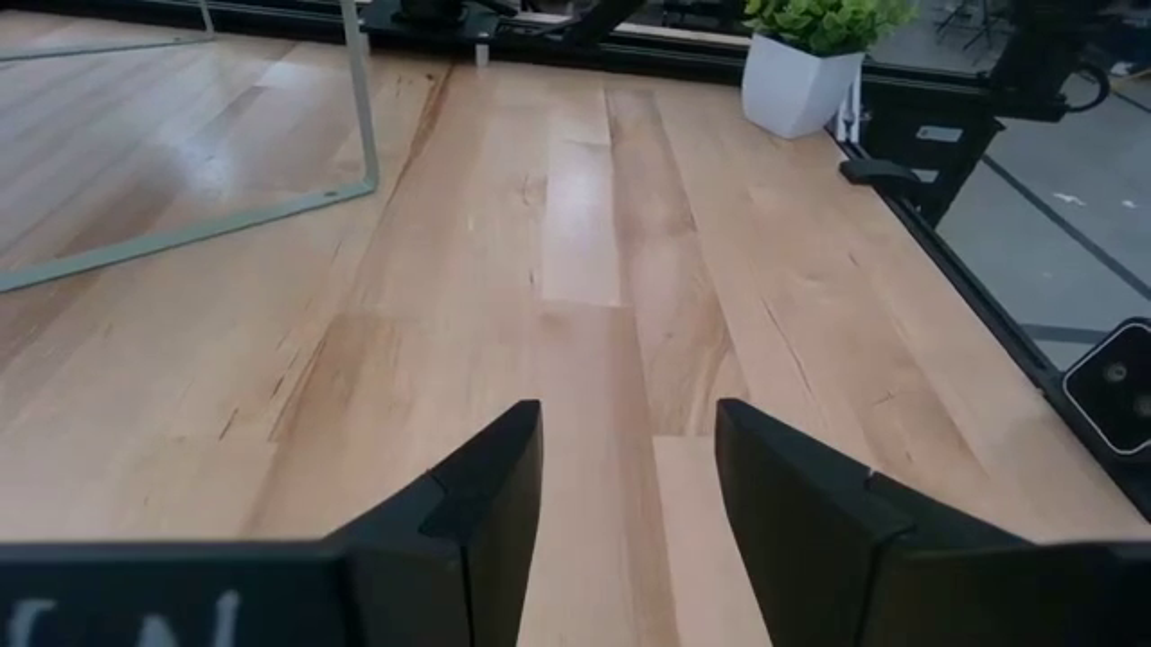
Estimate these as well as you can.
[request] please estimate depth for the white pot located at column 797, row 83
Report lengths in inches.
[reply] Roughly 17.5 inches.
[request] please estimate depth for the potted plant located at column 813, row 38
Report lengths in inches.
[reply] Roughly 16.6 inches.
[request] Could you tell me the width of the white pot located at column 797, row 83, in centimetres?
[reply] Roughly 8.1 centimetres.
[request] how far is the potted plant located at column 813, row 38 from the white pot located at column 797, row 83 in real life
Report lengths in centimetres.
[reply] Roughly 3.3 centimetres.
